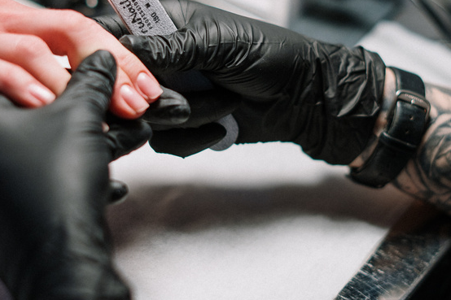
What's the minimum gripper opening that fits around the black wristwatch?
The black wristwatch: about 0.8 inches.

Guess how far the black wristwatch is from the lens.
Around 22.6 inches.

